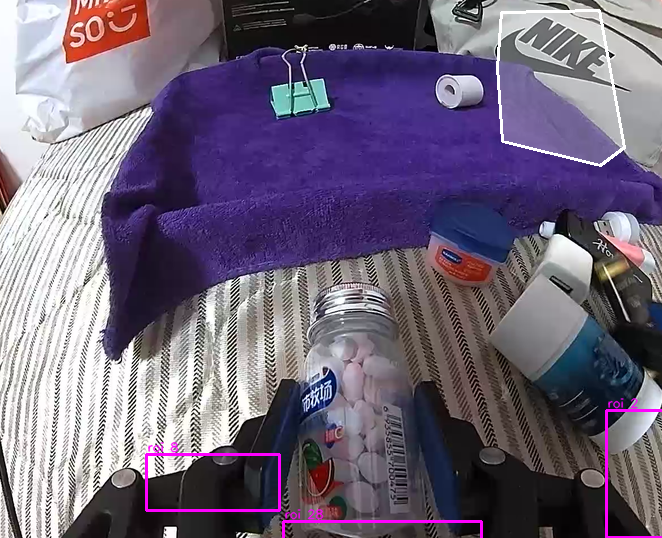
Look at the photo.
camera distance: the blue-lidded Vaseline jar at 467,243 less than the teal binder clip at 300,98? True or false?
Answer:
true
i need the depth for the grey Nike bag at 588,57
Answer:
22.4 cm
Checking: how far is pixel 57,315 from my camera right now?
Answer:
14.9 cm
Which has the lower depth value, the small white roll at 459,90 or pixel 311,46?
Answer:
the small white roll at 459,90
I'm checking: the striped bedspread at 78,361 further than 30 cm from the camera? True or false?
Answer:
false
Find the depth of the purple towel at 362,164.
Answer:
20.5 cm
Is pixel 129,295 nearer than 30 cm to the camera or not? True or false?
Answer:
true
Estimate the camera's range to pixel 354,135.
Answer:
22.7 cm
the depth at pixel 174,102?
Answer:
22.8 cm
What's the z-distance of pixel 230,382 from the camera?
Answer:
12.8 cm
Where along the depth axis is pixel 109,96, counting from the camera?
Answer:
26.2 cm
